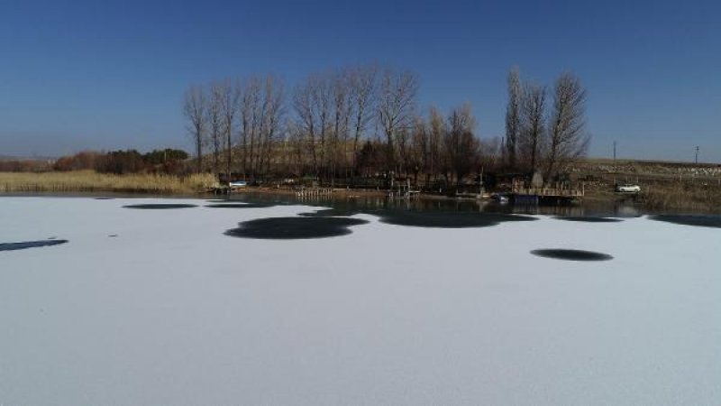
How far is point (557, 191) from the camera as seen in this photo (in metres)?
31.6

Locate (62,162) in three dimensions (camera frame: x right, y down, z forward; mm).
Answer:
(-40240, -5418, 63938)

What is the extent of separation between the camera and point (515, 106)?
43750mm

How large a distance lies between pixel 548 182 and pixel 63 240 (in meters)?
34.3

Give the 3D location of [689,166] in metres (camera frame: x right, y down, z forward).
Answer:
(47.98, -5.32, 68.94)

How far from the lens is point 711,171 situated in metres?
60.4

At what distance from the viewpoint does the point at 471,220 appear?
1814 cm

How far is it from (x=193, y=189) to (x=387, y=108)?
1937 centimetres

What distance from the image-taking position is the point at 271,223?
1590cm

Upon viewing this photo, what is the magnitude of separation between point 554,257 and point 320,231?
258 inches

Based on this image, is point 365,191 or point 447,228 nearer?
point 447,228

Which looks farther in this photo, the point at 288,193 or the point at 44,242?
the point at 288,193

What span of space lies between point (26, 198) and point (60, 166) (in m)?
43.2

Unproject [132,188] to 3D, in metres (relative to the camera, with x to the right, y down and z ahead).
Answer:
(-17.70, -1.15, 36.66)

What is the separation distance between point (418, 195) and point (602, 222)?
1952 centimetres

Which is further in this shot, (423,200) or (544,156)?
(544,156)

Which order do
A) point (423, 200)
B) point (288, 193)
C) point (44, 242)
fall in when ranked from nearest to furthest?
1. point (44, 242)
2. point (423, 200)
3. point (288, 193)

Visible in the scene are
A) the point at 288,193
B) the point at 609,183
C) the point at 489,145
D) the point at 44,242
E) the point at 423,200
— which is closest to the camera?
the point at 44,242

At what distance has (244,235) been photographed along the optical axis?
12789 millimetres

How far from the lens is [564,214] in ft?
74.7

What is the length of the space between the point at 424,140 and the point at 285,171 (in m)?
16.5

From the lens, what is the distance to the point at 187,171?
50.2 meters

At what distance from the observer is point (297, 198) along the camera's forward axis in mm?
32531
